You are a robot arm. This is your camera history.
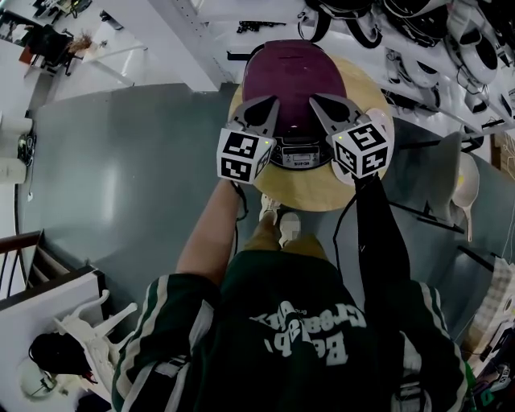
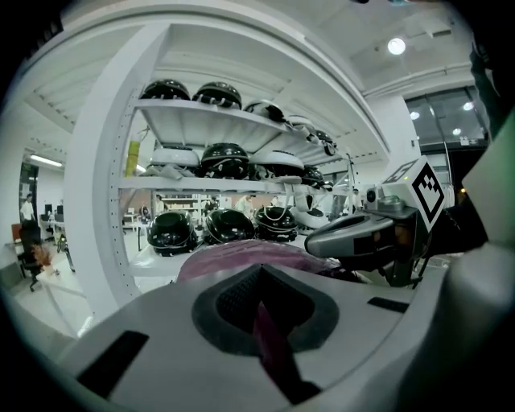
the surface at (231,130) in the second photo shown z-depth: 786 mm
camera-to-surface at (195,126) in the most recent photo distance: 697 mm
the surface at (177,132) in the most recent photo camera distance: 744 mm
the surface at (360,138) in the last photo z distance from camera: 2195 mm
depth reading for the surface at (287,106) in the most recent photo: 1642 mm
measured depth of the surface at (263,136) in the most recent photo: 887 mm
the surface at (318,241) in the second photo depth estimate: 133 mm
